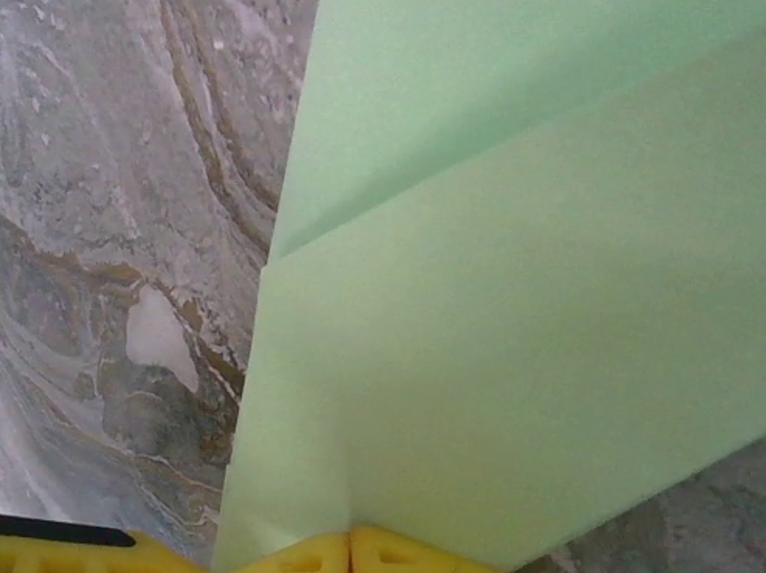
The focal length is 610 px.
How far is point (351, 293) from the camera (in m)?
0.078
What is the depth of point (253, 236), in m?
0.093
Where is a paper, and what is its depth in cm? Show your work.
Location: (496, 355)
Endpoints: (479, 151), (615, 512)
Size in the image = sqrt((615 - 479)**2 + (512 - 151)**2) = 386 px
Actual size ~ 4.3 cm
Depth = focal length * actual size / size in the image = 610 * 4.3 / 386 = 6.8 cm
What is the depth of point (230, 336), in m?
0.102
